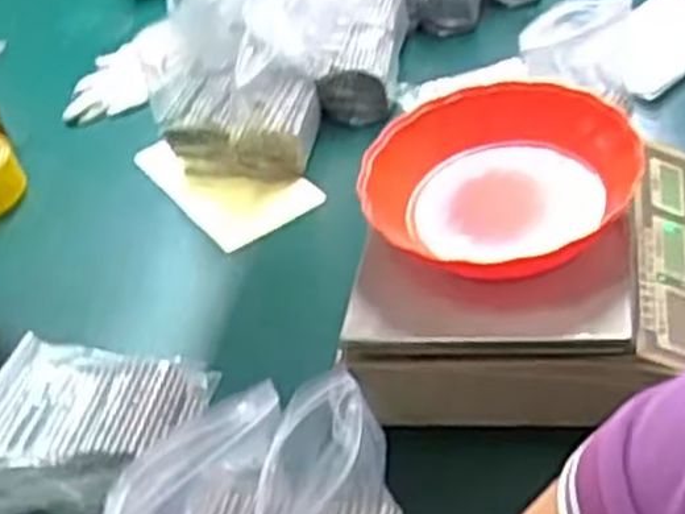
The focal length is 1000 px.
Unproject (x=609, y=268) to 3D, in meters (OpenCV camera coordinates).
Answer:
(0.189, 0.009, 0.692)

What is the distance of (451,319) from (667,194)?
23.1cm

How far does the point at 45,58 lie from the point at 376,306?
869mm

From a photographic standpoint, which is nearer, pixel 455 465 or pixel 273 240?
pixel 455 465

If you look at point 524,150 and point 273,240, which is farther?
point 273,240

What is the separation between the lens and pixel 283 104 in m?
1.007

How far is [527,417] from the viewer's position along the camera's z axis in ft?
2.387

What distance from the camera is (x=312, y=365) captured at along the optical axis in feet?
3.595

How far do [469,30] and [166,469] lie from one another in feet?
2.373

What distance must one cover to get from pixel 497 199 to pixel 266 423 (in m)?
0.252

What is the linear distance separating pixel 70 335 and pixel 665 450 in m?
0.825

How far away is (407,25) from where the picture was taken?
1165 millimetres

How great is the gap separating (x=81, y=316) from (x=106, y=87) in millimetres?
295

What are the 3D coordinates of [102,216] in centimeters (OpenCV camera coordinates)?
(-25.1, -4.5, 111.7)

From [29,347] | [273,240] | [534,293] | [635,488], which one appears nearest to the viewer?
[635,488]

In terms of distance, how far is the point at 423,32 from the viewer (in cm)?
117.3

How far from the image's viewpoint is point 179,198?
1.085 m

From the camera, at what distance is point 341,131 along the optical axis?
1085mm

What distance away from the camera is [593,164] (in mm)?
759

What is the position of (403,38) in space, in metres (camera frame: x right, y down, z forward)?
(0.073, -0.261, 1.180)

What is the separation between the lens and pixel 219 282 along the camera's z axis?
1.025 m

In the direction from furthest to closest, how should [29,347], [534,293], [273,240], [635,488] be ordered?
[273,240] → [29,347] → [534,293] → [635,488]

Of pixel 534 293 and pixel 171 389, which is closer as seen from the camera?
pixel 534 293
